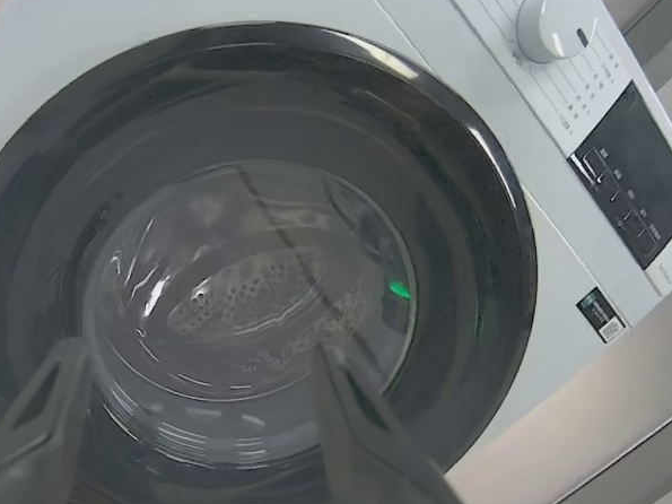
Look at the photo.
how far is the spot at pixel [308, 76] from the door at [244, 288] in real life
20.1 centimetres
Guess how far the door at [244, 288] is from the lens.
51.1 centimetres
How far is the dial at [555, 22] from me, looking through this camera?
45.1 centimetres
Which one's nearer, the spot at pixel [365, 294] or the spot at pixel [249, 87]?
The spot at pixel [249, 87]
